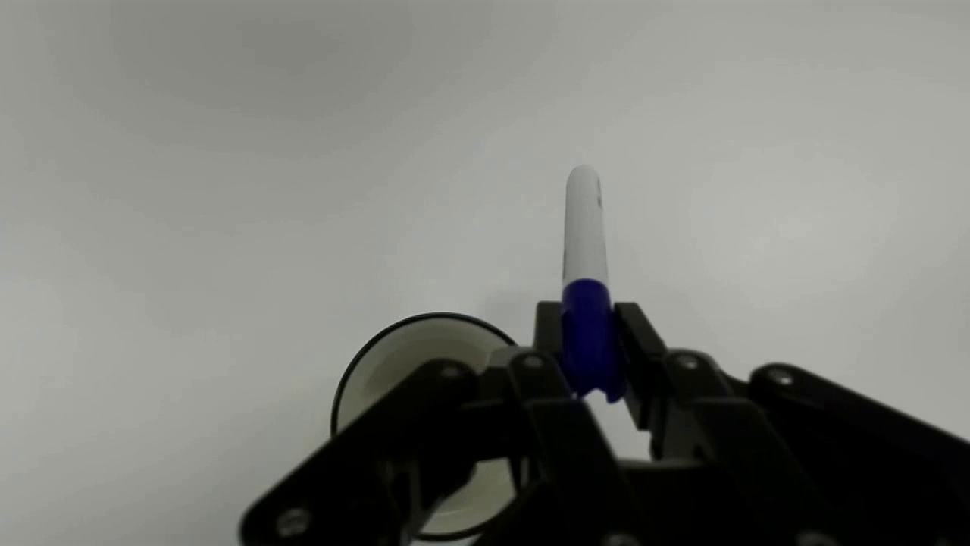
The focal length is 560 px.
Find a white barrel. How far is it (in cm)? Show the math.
Pixel: (586, 227)
Edges: (564, 225), (604, 225)
Size in pixels = 604 - 564 = 40 px
Actual size ≈ 1.5 cm
Depth = focal length * actual size / size in pixels = 560 * 1.5 / 40 = 21.0 cm
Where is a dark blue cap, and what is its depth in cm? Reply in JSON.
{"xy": [587, 321], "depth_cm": 15.9}
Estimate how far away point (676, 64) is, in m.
0.415
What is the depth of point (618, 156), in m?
0.389
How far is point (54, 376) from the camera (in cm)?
30.3
